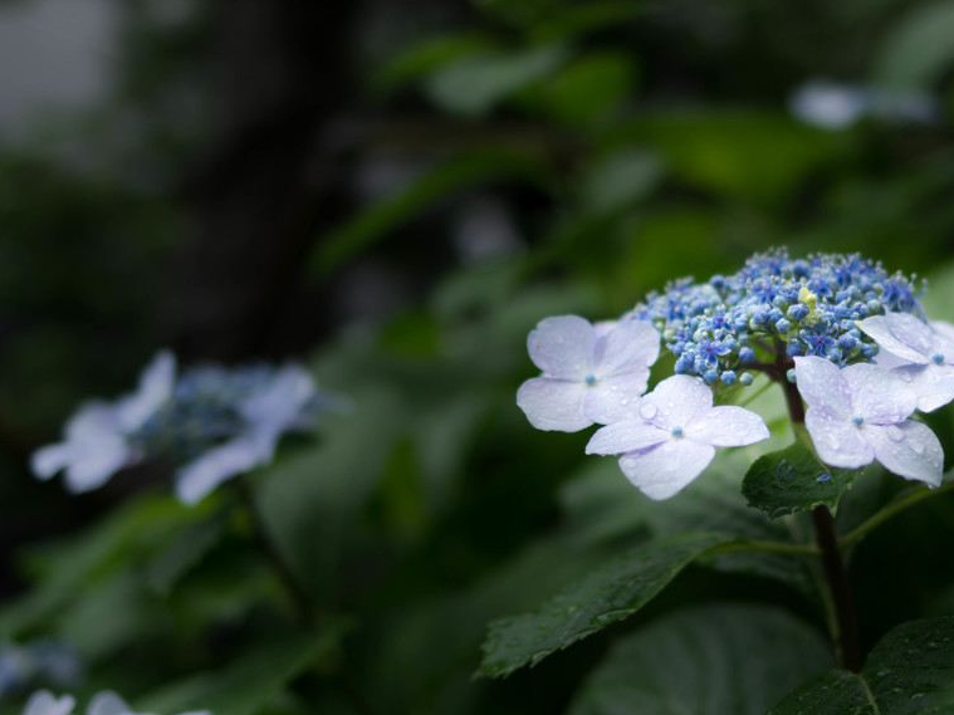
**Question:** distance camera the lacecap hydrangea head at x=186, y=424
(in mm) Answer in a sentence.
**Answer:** It's roughly 348 millimetres from the lens.

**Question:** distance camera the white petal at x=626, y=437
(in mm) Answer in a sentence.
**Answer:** It's roughly 227 millimetres from the lens.

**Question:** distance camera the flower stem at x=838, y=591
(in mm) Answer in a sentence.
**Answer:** It's roughly 260 millimetres from the lens.

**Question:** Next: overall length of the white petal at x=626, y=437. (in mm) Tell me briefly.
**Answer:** Looks like 15 millimetres.

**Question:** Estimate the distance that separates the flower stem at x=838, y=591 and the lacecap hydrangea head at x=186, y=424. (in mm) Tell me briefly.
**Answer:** roughly 190 millimetres

